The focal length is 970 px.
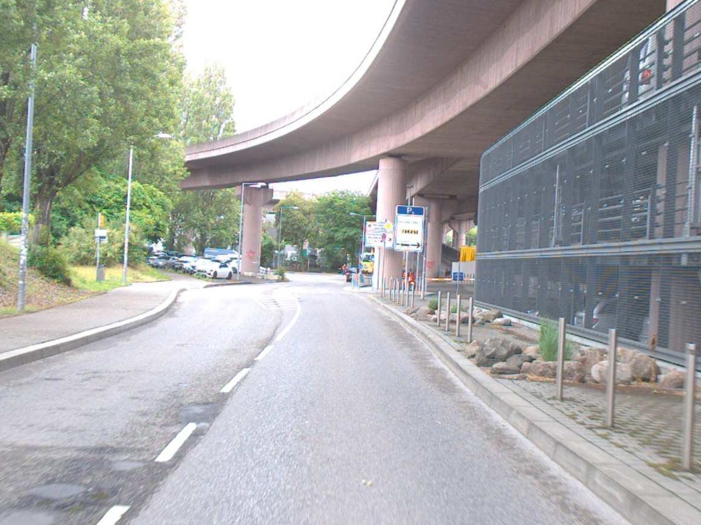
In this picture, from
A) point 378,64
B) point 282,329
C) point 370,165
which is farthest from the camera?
point 370,165

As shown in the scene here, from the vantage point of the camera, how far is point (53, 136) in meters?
32.5

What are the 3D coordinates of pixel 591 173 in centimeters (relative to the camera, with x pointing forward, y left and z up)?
(2198, -550, 193)

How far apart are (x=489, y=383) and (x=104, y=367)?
600cm

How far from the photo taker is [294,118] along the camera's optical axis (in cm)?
7755

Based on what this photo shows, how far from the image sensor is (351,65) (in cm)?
5692

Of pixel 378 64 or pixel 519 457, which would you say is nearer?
pixel 519 457

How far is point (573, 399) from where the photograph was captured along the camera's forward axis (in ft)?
36.1

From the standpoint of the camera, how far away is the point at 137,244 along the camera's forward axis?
66.5 metres

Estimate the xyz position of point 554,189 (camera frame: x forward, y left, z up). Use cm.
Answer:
(2592, -548, 186)

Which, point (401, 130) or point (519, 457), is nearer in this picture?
point (519, 457)

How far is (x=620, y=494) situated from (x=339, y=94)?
5612 cm

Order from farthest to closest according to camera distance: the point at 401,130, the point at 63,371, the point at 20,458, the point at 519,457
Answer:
the point at 401,130
the point at 63,371
the point at 519,457
the point at 20,458

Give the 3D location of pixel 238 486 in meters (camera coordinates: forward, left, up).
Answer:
(6.89, 0.80, -1.51)

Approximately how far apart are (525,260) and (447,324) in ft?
20.2

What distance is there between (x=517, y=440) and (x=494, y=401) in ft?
8.09

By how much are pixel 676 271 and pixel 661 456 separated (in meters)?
12.3

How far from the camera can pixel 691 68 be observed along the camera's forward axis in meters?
16.0

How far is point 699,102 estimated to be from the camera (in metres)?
15.6

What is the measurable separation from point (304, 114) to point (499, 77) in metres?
37.0

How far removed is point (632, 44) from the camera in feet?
63.9

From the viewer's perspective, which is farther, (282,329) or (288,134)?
(288,134)

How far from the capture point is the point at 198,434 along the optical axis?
9138 mm
